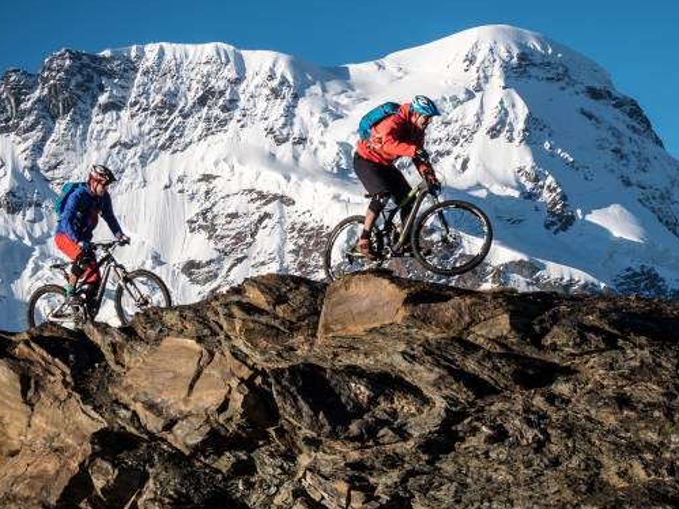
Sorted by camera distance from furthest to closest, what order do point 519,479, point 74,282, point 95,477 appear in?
point 74,282
point 95,477
point 519,479

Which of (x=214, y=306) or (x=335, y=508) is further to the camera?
(x=214, y=306)

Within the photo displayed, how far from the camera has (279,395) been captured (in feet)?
58.4

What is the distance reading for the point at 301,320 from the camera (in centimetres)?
2009

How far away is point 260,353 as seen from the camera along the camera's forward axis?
1934 centimetres

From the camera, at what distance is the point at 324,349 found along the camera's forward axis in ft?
62.5

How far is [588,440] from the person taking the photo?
1564cm

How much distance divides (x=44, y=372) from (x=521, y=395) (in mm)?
9478

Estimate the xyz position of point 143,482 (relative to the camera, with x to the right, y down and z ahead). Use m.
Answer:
(-3.28, 3.82, 18.81)

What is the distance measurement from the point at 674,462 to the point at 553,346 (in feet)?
10.00

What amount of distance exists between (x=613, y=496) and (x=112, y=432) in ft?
29.8

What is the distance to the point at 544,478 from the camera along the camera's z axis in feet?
50.9

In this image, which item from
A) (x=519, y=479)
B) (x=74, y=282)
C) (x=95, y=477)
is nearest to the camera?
(x=519, y=479)

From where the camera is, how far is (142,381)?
2010 cm

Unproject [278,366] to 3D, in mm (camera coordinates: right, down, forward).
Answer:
(-1034, 1905, 18880)

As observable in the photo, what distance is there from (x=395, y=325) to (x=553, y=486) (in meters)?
4.36

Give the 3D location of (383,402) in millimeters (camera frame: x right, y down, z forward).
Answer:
(680, 2303, 17244)

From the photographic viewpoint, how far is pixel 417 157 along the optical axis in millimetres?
19998

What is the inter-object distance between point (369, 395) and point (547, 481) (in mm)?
3251

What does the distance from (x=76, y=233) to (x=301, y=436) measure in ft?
28.2

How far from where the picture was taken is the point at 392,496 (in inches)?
637

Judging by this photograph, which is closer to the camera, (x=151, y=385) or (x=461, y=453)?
(x=461, y=453)
